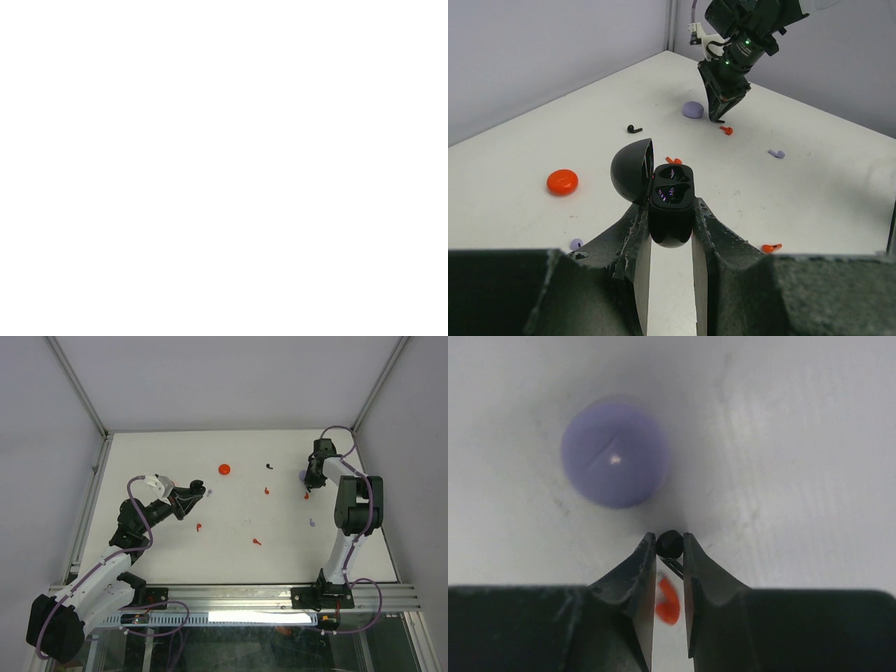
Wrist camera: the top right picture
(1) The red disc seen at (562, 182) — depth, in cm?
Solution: 44.1
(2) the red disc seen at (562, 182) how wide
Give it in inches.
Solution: 2.0
